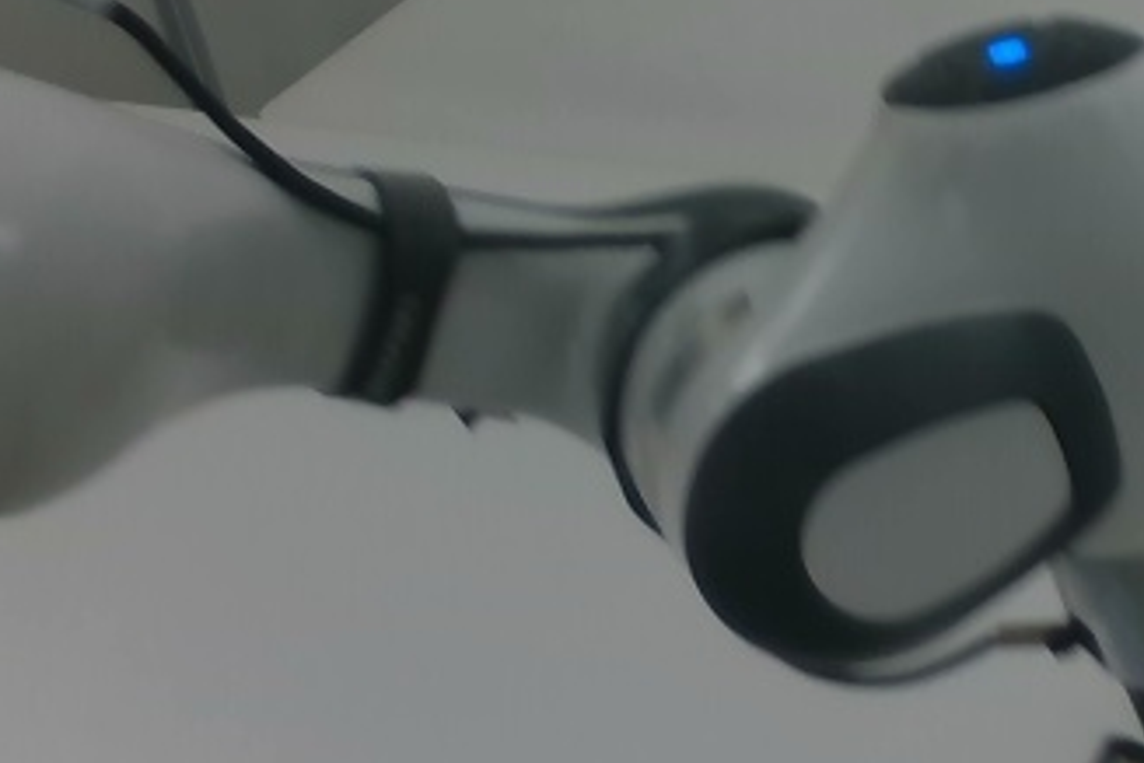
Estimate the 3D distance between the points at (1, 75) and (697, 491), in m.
0.190
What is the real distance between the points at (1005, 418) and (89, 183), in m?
0.220
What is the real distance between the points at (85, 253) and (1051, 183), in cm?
22.6
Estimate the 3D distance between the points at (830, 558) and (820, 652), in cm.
3.7
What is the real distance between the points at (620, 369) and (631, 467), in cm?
2.9
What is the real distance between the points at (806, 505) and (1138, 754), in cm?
22.3
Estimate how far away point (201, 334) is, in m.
0.528
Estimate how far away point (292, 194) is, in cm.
56.6
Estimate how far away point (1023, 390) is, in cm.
51.5
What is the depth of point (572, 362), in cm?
61.6
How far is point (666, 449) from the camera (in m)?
0.537
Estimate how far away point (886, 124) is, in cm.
53.7
